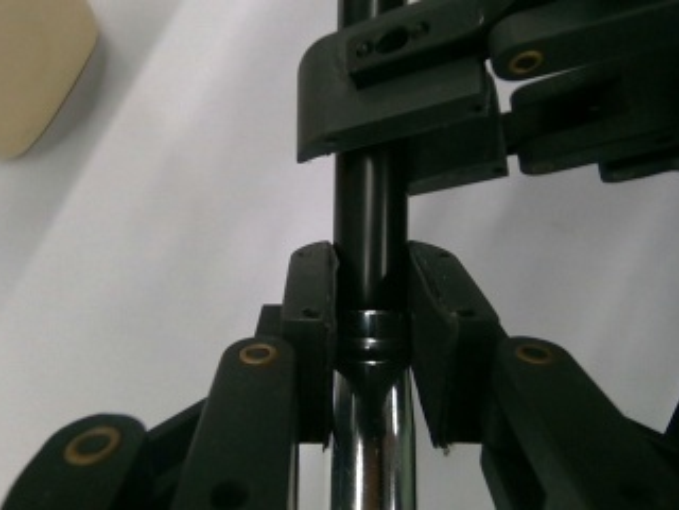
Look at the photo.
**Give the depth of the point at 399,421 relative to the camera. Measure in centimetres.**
Roughly 9.1 centimetres.

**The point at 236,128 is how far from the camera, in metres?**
The depth is 0.200 metres.

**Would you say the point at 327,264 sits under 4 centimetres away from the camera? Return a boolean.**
False

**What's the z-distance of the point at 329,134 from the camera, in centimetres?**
Close to 7.9 centimetres.

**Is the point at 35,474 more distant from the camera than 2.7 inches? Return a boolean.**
False

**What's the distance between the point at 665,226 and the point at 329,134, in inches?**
Looks like 7.0 inches.

